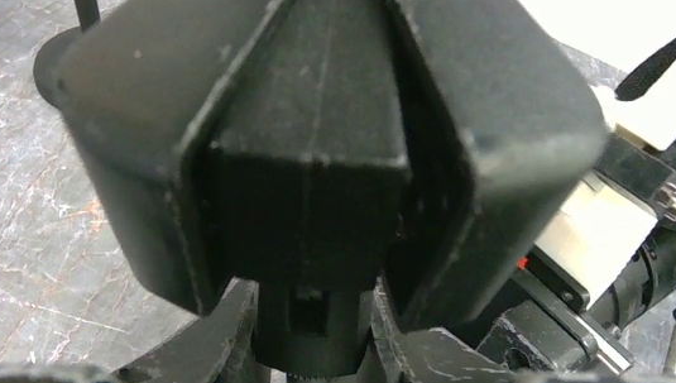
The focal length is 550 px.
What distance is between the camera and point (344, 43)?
0.198ft

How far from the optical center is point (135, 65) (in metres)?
0.051

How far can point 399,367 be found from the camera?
0.253ft

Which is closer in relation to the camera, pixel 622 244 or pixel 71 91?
pixel 71 91

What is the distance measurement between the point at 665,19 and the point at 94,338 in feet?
2.024

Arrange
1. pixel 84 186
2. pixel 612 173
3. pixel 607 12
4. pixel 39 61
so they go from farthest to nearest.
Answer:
pixel 607 12, pixel 39 61, pixel 84 186, pixel 612 173

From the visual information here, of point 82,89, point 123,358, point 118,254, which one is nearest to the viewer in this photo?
point 82,89

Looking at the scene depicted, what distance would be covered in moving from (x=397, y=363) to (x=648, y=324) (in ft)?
1.327

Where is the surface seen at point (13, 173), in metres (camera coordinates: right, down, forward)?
(-0.245, -0.013, 0.404)

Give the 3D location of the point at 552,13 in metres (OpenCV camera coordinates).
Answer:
(0.247, -0.206, 0.638)

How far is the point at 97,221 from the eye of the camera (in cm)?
38.9

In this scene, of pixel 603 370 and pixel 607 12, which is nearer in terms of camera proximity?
pixel 603 370

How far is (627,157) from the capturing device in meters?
0.119

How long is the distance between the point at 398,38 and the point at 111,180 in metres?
0.033

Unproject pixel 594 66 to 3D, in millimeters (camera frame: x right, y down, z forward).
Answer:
(283, -138, 611)

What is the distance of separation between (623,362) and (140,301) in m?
0.295

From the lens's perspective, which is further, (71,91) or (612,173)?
(612,173)

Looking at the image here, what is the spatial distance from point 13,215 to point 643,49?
2.091 feet

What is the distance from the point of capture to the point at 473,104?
51 mm

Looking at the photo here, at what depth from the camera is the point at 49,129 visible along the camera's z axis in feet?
1.425

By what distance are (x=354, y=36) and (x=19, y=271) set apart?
1.222ft

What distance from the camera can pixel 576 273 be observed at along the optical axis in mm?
156

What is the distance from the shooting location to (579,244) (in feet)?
0.502
